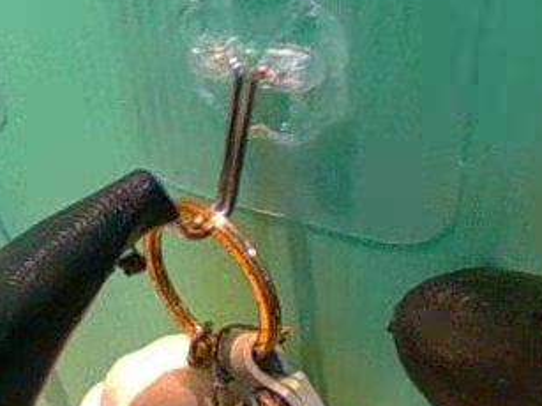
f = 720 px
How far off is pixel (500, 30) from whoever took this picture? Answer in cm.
The z-distance from the camera to pixel (500, 30) is 8.3 centimeters.

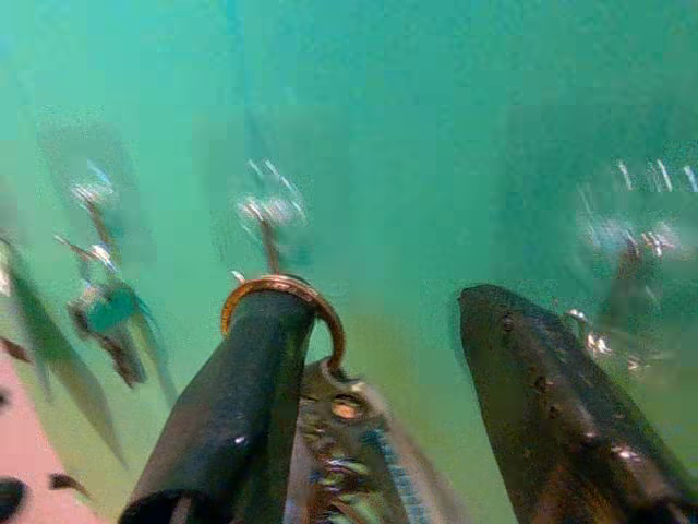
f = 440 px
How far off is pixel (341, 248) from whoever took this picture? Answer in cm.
The z-distance from the camera to pixel (341, 248) is 12.5 centimeters.

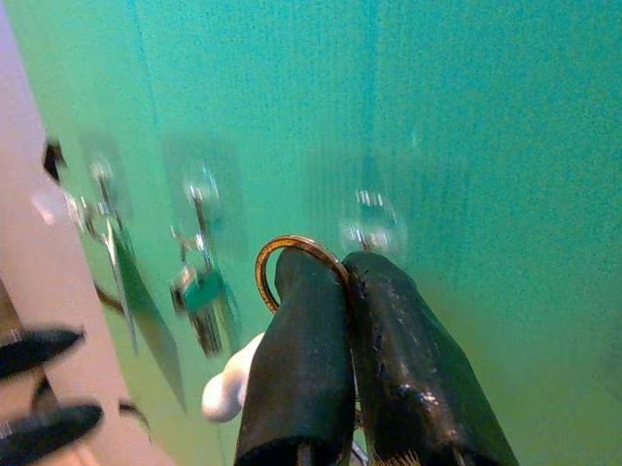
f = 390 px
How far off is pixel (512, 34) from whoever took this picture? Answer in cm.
The z-distance from the camera to pixel (512, 34) is 8.2 centimeters.

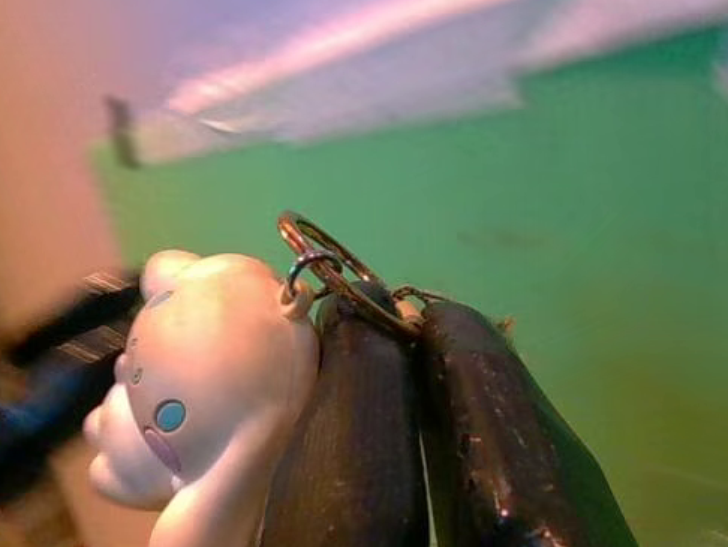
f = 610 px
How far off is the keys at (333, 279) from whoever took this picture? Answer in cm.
The z-distance from the camera to the keys at (333, 279) is 9.7 centimeters.

